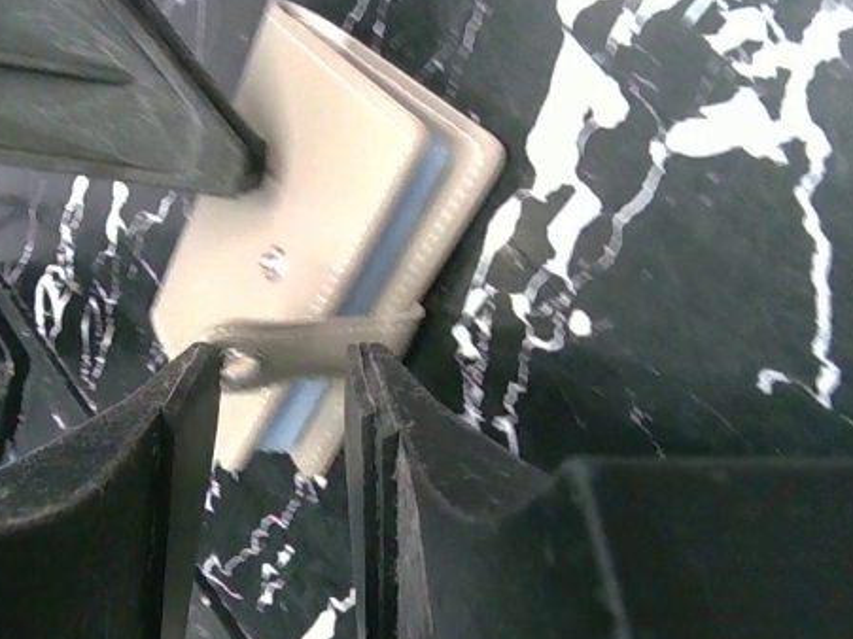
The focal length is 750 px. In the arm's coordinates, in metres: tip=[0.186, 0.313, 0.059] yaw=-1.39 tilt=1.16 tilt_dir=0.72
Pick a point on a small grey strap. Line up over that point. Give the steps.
Small grey strap: pixel (305, 341)
Where the gripper would land: (280, 355)
Gap right in the image ~ -0.001 m
Gap up in the image ~ 0.002 m
Image right, in the arm's axes = (cos(yaw), sin(yaw)) = (cos(-1.39), sin(-1.39)) = (0.180, -0.984)
Image up, in the arm's axes = (-sin(yaw), cos(yaw)) = (0.984, 0.180)
Move = gap right * image right + gap up * image up = -0.001 * (0.180, -0.984) + 0.002 * (0.984, 0.180) = (0.002, 0.001) m
Target = tip + move = (0.186, 0.313) + (0.002, 0.001) = (0.188, 0.314) m
Distance to move = sqrt(0.002**2 + 0.001**2) = 0.002 m
Lined up to begin with (within 0.02 m)? 0.002 < 0.02, so yes
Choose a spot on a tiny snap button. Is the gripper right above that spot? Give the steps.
Tiny snap button: pixel (267, 261)
Where the gripper would land: (280, 355)
Gap right in the image ~ -0.028 m
Gap up in the image ~ 0.020 m
Image right, in the arm's axes = (cos(yaw), sin(yaw)) = (cos(-1.39), sin(-1.39)) = (0.180, -0.984)
Image up, in the arm's axes = (-sin(yaw), cos(yaw)) = (0.984, 0.180)
Move = gap right * image right + gap up * image up = -0.028 * (0.180, -0.984) + 0.020 * (0.984, 0.180) = (0.015, 0.031) m
Target = tip + move = (0.186, 0.313) + (0.015, 0.031) = (0.201, 0.344) m
Distance to move = sqrt(0.015**2 + 0.031**2) = 0.034 m
Lined up (within 0.02 m)? 0.034 >= 0.02, so no
